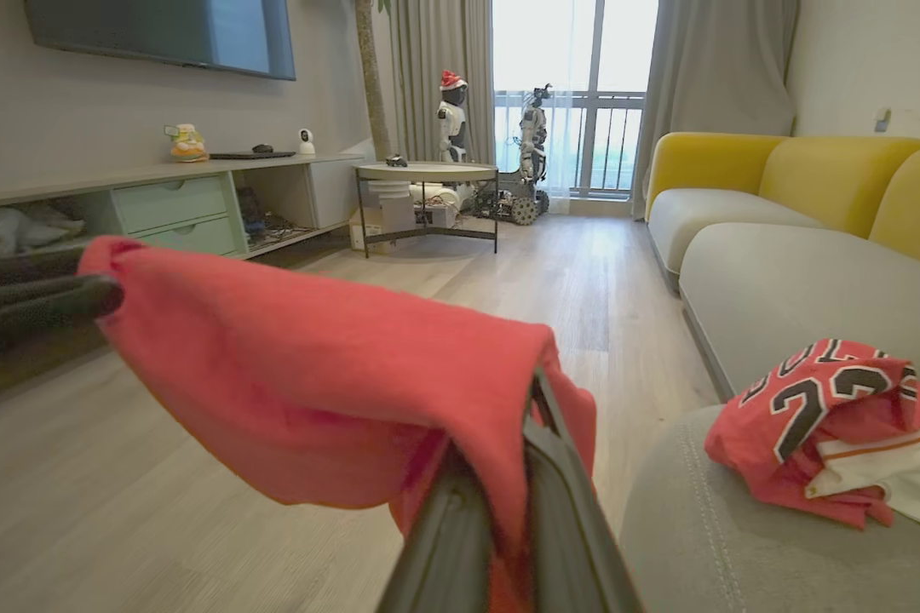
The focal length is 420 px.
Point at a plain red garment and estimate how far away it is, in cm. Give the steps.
Position in the image: (844, 392)
Opposite edges: (769, 502), (910, 365)
Apparent size = sqrt((910 - 769)^2 + (502 - 365)^2) = 197 px
True size ≈ 14.0 cm
Depth = focal length * true size / apparent size = 420 * 14.0 / 197 = 29.8 cm
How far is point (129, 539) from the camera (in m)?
0.700
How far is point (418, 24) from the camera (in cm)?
334.0
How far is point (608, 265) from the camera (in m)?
2.245
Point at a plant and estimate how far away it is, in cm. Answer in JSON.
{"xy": [363, 41], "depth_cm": 273.3}
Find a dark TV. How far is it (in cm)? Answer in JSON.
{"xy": [223, 35], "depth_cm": 189.9}
